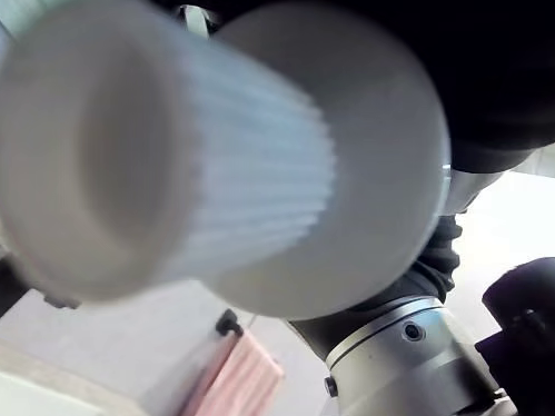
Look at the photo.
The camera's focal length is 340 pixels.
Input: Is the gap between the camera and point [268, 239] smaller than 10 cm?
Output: yes
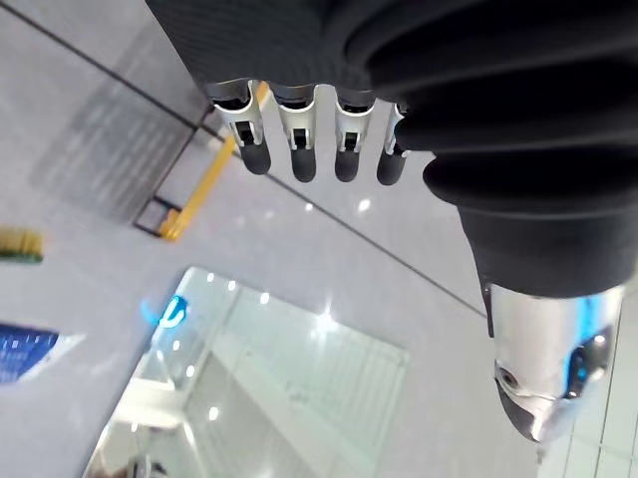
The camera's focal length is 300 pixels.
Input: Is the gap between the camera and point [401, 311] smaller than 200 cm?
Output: yes
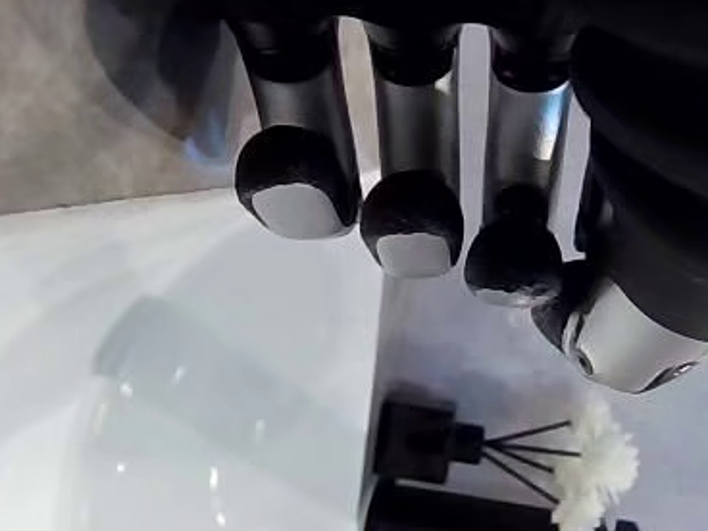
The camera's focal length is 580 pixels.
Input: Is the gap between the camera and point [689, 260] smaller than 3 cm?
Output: no
